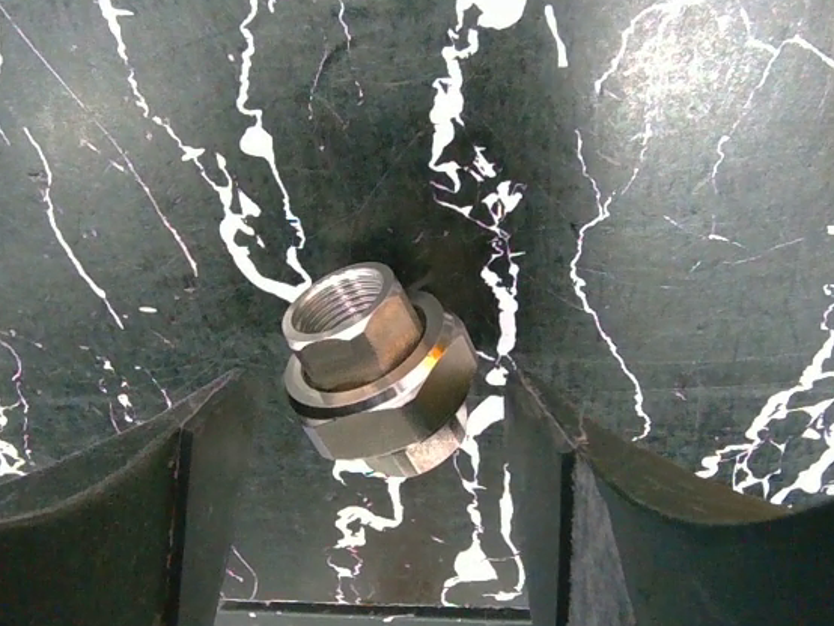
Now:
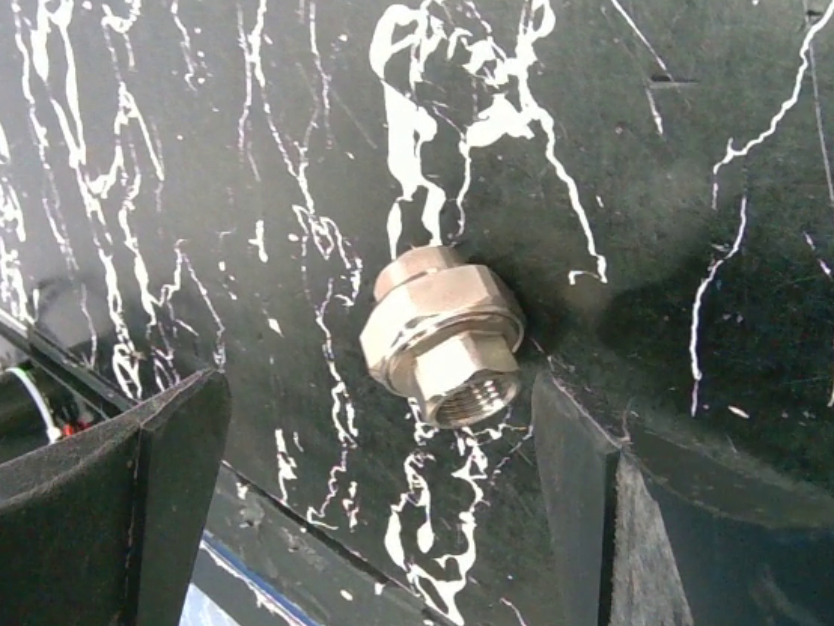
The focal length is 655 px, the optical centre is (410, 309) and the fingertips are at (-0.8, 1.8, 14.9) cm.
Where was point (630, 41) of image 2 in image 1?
out of view
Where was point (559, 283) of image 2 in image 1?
out of view
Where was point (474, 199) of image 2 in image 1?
out of view
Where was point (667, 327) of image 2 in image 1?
[52, 262]
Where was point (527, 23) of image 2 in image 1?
out of view
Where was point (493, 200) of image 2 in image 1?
out of view
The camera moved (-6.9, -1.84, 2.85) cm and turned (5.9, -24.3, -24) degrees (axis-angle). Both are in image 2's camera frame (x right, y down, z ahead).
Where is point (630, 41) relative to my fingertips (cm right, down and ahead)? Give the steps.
Same point in image 1: out of view, so can't triangulate
Estimated depth ≈ 13.8 cm
Right of the camera = (x - centre x) × depth / focal length = (630 - 410) × 13.8 / 655 = 4.6 cm
Down from the camera = (y - centre y) × depth / focal length = (41 - 309) × 13.8 / 655 = -5.6 cm
From the fingertips = (right, down, depth) - fingertips = (4.6, -5.6, 13.8) - (-0.8, 1.8, 14.9) = (5.4, -7.4, -1.1) cm
Is that point where the fingertips would close? no
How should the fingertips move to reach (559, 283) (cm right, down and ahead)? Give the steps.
Same point in image 1: out of view, so can't triangulate
Estimated depth ≈ 16.9 cm
Right of the camera = (x - centre x) × depth / focal length = (559 - 410) × 16.9 / 655 = 3.8 cm
Down from the camera = (y - centre y) × depth / focal length = (283 - 309) × 16.9 / 655 = -0.7 cm
From the fingertips = (right, down, depth) - fingertips = (3.8, -0.7, 16.9) - (-0.8, 1.8, 14.9) = (4.6, -2.5, 2.0) cm
Is that point where the fingertips would close? no
